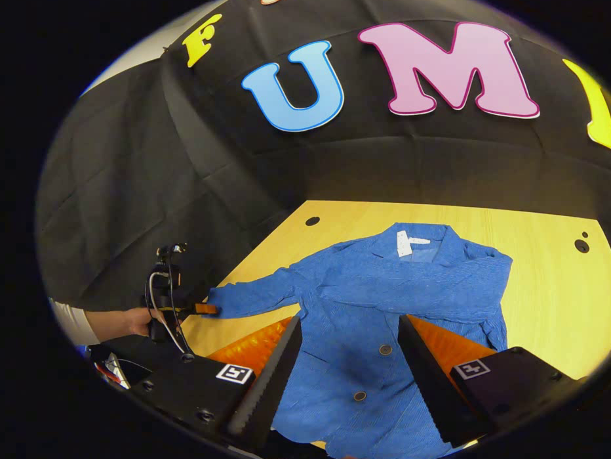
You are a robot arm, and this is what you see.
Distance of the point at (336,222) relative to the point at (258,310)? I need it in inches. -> Approximately 15.9 in.
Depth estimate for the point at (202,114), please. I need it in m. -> Approximately 0.720 m.
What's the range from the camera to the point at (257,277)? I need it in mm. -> Approximately 626 mm.
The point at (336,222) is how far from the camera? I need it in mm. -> Approximately 705 mm.
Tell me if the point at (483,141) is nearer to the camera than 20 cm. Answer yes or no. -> No.
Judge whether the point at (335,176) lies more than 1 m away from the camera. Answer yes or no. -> No.
